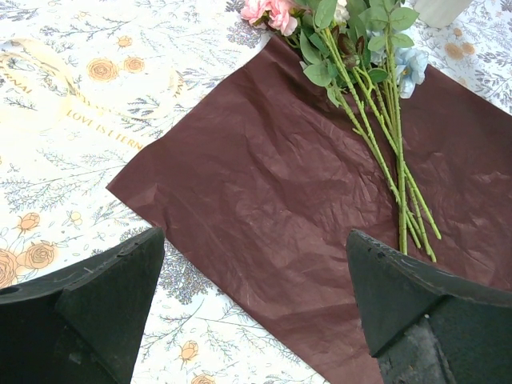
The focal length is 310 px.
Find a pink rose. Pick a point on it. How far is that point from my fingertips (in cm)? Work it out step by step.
Where the fingertips would meet: at (253, 235), depth ≈ 14.9 cm
Pink rose: at (282, 22), depth ≈ 43.6 cm
Forward = object depth − fingertip depth = 43.6 − 14.9 = 28.7 cm
Right of the fingertips ≈ 3.7 cm
Down from the fingertips ≈ -26.3 cm
Total distance = √(forward² + right² + down²) = √(28.7² + 3.7² + (-26.3)²) = 39.1 cm
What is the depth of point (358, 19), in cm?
45.8
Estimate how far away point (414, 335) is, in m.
0.084
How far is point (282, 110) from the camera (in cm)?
44.4
